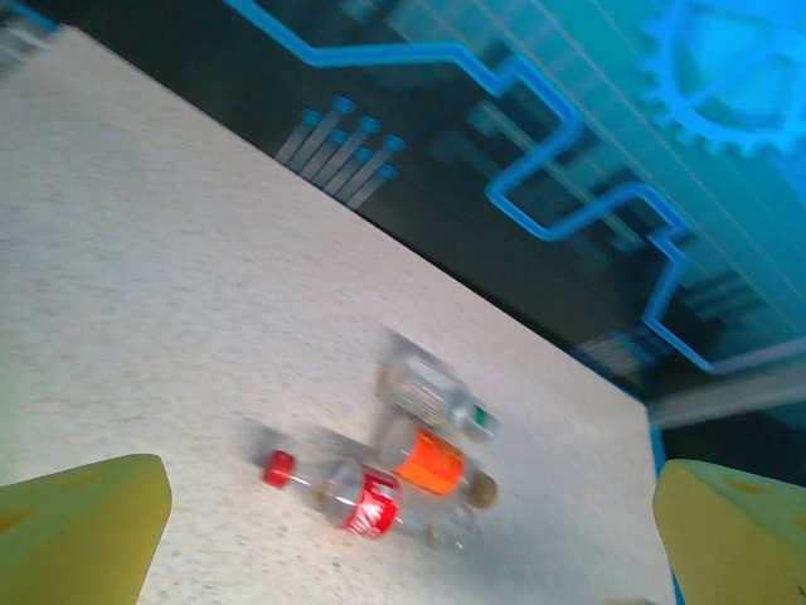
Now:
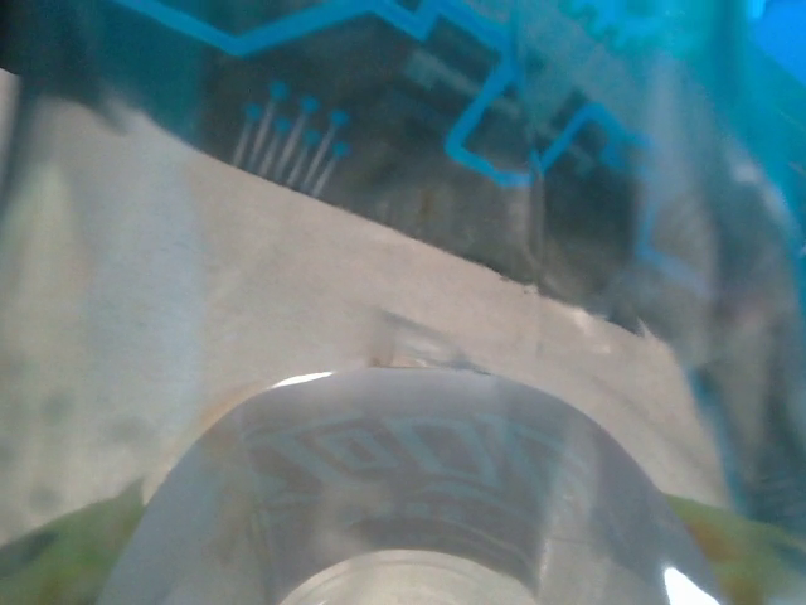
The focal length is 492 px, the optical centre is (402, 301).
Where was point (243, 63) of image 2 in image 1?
[316, 74]
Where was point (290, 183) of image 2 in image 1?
[329, 190]
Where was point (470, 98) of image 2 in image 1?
[524, 154]
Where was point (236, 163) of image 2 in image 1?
[280, 159]
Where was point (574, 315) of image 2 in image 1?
[567, 366]
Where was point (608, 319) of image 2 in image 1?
[597, 371]
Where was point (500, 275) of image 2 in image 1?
[508, 315]
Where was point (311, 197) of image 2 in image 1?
[348, 208]
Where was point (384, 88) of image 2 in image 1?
[445, 127]
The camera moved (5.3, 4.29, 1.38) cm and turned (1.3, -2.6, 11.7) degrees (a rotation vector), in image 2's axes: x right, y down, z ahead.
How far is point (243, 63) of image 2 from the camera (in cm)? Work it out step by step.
In image 1: (316, 74)
Lens distortion: small
Without the rotation = (316, 74) rotated by (-1.3, 2.6, -11.7) degrees = (297, 109)
Disparity in x = 297 − 243 = 54 px
Pixels from centre = 297 − 402 = -105 px
Depth = (focal length × move right − pixels from centre × move ahead) ÷ disparity = (492 × 5.3 − (-105) × 1.38) ÷ 54 = (2607.6 − (-144.9)) ÷ 54 = 2752.5 ÷ 54 = 51.0 cm
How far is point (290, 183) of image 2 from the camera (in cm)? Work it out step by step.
In image 1: (329, 190)
Lens distortion: small
Without the rotation = (329, 190) rotated by (-1.3, 2.6, -11.7) degrees = (332, 217)
Disparity in x = 332 − 290 = 42 px
Pixels from centre = 332 − 402 = -70 px
Depth = (focal length × move right − pixels from centre × move ahead) ÷ disparity = (492 × 5.3 − (-70) × 1.38) ÷ 42 = (2607.6 − (-96.6)) ÷ 42 = 2704.2 ÷ 42 = 64.4 cm
